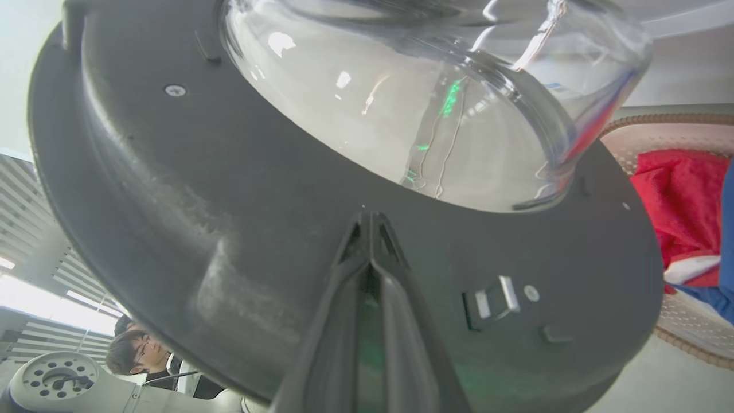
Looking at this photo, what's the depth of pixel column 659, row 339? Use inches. ~15.5 inches
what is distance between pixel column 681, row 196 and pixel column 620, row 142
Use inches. ~4.4 inches
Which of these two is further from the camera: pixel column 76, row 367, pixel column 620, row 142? pixel column 620, row 142
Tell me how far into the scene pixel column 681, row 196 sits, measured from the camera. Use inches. ~13.2 inches
